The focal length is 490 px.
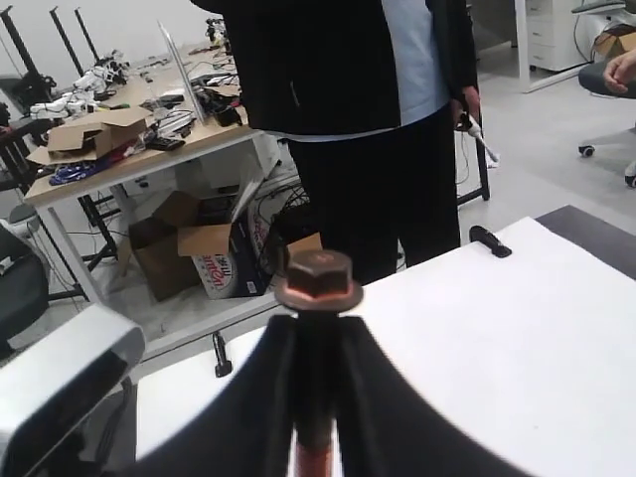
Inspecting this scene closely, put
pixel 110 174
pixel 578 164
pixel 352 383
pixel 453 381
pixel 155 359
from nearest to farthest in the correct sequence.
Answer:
pixel 352 383
pixel 453 381
pixel 110 174
pixel 155 359
pixel 578 164

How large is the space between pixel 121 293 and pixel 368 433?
2.369 meters

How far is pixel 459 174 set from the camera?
2349 millimetres

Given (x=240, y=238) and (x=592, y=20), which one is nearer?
(x=240, y=238)

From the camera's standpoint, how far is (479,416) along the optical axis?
46.3cm

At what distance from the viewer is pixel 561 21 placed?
3020 millimetres

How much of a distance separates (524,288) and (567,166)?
74.50 inches

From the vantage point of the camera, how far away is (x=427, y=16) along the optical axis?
0.863 m

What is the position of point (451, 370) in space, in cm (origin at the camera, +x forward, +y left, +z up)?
(52.0, -14.0, -16.3)

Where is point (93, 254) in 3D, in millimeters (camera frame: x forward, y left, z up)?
(2446, 1125, -192)

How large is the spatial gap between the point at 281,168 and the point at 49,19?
6.420ft

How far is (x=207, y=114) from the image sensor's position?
6.222 ft

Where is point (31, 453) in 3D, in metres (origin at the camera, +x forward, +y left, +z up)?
(0.152, 0.090, -0.074)

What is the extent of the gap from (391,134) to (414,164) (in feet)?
0.325

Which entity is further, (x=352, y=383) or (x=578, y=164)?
(x=578, y=164)

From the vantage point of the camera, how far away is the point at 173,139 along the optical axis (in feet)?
5.404

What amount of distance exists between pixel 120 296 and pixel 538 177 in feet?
6.441

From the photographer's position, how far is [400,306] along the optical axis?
2.058ft

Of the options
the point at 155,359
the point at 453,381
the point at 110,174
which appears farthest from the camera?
the point at 155,359

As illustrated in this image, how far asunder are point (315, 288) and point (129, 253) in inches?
99.27

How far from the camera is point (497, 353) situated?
1.720 feet

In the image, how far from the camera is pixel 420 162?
1014mm

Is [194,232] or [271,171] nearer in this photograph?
[194,232]
